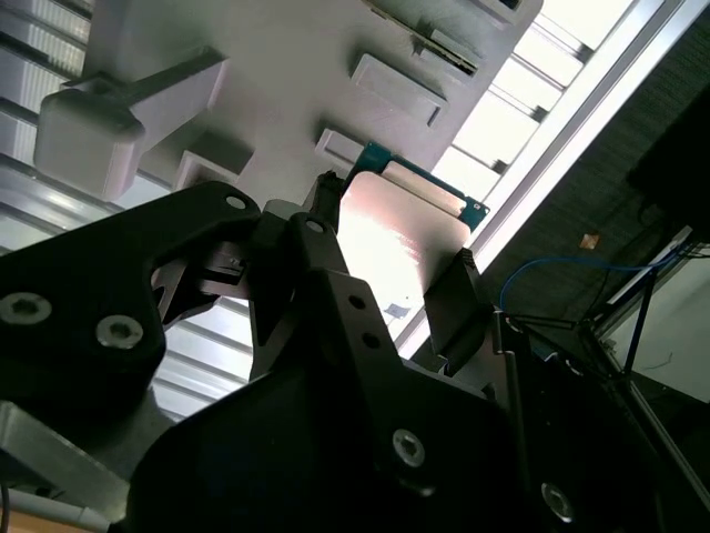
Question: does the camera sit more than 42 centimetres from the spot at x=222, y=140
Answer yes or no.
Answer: No

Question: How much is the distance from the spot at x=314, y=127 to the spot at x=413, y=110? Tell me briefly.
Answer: The distance from the spot at x=314, y=127 to the spot at x=413, y=110 is 6.1 centimetres.

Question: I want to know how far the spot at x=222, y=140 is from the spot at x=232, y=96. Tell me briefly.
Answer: The straight-line distance between the spot at x=222, y=140 and the spot at x=232, y=96 is 2.9 centimetres.

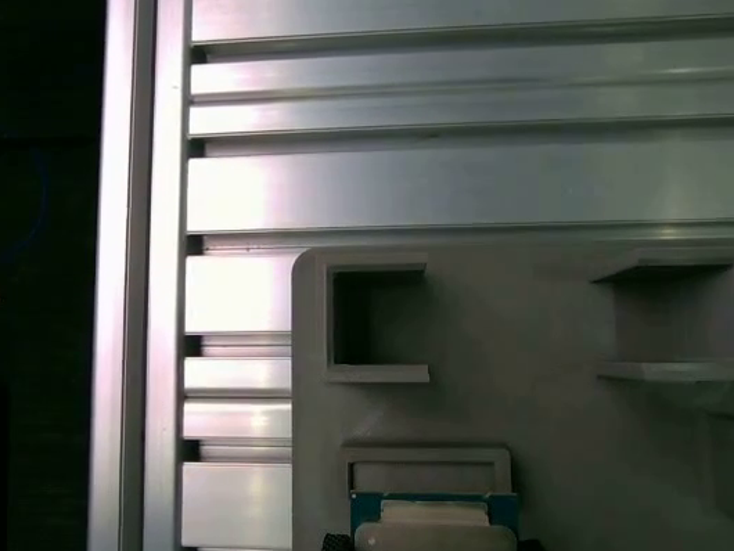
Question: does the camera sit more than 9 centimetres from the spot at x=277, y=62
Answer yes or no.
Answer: Yes

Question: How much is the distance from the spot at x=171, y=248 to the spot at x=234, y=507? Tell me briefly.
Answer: The distance from the spot at x=171, y=248 to the spot at x=234, y=507 is 10.0 centimetres.

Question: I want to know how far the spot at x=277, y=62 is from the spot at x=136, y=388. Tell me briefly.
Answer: The straight-line distance between the spot at x=277, y=62 and the spot at x=136, y=388 is 13.9 centimetres.

